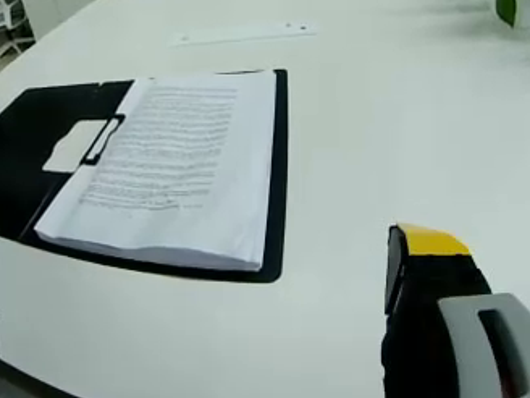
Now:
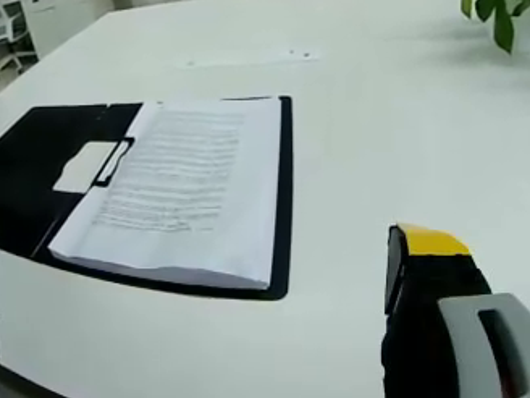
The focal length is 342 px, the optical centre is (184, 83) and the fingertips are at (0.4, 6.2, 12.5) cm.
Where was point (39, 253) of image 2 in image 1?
[26, 234]
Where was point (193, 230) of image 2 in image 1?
[181, 208]
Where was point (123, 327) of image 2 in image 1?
[112, 313]
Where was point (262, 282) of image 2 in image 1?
[254, 263]
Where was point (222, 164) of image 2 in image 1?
[213, 138]
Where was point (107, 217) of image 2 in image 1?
[95, 196]
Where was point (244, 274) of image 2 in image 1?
[235, 255]
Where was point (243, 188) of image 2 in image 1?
[235, 163]
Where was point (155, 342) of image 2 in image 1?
[143, 327]
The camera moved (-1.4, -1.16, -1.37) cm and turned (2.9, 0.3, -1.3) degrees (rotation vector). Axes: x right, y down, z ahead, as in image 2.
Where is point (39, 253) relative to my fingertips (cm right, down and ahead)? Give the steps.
Same point in image 1: (26, 234)
Lens distortion: large, but it has little effect on this depth
Without the rotation = (26, 234) rotated by (-2.9, -0.3, 1.3) degrees = (16, 252)
Shift in x = 16 - 39 = -23 px
Pixels from centre = 16 - 184 = -168 px
Depth = (focal length * move right - pixels from centre * move ahead) / shift = (342 * (-1.4) - (-168) * (-1.37)) / (-23) = (-478.8 - 230.16) / (-23) = -708.96 / (-23) = 30.8 cm
Right of the camera ≈ -15.4 cm
Down from the camera ≈ 18.0 cm
Offset = (right, down, depth) - fingertips = (-15.4, 18.0, 30.8) - (0.4, 6.2, 12.5) = (-15.8, 11.8, 18.3) cm
Between the fingers? no
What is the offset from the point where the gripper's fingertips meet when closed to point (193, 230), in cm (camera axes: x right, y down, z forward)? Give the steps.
Same point in image 1: (181, 208)
Lens distortion: small
Without the rotation = (181, 208) rotated by (-2.9, -0.3, 1.3) degrees = (176, 228)
Shift in x = 176 - 193 = -17 px
Pixels from centre = 176 - 184 = -8 px
Depth = (focal length * move right - pixels from centre * move ahead) / shift = (342 * (-1.4) - (-8) * (-1.37)) / (-17) = (-478.8 - 10.96) / (-17) = -489.76 / (-17) = 28.8 cm
Right of the camera ≈ 0.8 cm
Down from the camera ≈ 13.2 cm
Offset = (right, down, depth) - fingertips = (0.8, 13.2, 28.8) - (0.4, 6.2, 12.5) = (0.4, 7.0, 16.3) cm
Between the fingers? no
